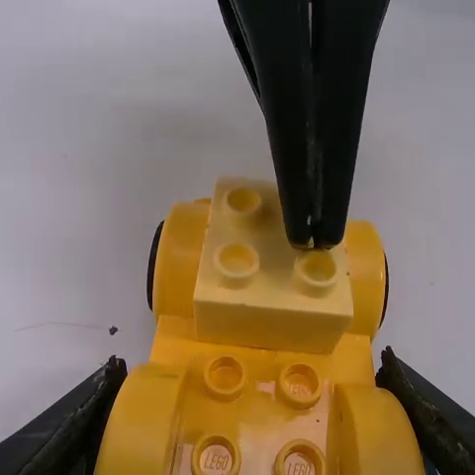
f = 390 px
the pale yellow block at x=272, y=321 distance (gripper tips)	2 cm
